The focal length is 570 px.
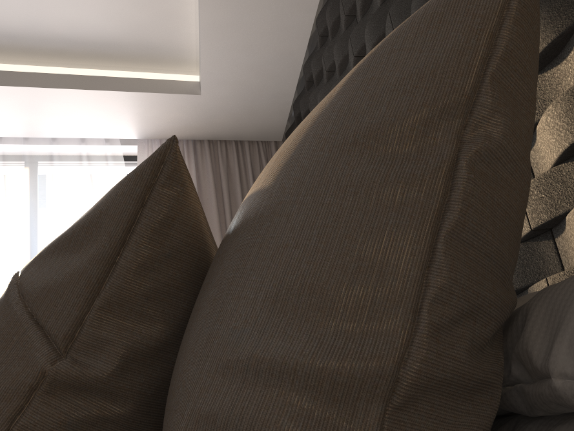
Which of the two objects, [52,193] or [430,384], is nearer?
[430,384]

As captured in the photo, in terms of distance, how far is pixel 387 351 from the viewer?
0.40 metres

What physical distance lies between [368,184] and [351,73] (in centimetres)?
13

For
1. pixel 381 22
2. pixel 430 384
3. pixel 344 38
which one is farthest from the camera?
pixel 344 38

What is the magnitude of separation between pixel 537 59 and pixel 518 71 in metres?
0.05

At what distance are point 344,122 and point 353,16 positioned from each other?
6.43ft

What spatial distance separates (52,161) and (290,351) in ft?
11.3

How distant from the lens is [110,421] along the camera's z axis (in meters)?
0.60

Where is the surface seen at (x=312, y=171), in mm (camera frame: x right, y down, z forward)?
(22, -38, 487)

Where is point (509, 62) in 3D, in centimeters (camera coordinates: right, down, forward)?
(19, -13, 47)

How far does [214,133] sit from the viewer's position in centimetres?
374

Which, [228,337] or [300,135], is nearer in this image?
[228,337]

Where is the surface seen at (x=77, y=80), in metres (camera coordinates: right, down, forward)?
(-1.10, -0.71, 3.10)

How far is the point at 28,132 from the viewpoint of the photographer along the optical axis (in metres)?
3.43

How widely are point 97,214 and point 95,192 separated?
3.06m

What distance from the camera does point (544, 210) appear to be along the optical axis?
3.65ft

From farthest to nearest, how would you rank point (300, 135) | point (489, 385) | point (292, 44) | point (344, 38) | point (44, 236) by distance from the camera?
point (44, 236)
point (292, 44)
point (344, 38)
point (300, 135)
point (489, 385)

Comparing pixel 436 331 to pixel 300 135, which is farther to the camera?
pixel 300 135

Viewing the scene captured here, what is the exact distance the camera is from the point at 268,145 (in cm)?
399

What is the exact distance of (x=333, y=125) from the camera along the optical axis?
0.50m

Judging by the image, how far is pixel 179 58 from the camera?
3.23 meters

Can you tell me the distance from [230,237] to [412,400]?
227 millimetres

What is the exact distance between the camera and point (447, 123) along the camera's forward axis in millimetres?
461
